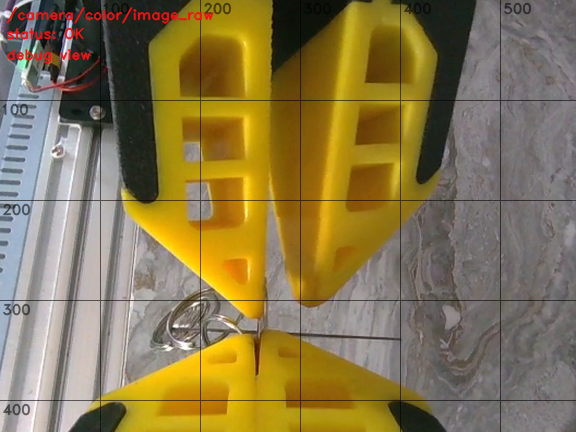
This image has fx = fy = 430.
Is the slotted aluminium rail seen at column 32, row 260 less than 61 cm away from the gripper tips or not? yes
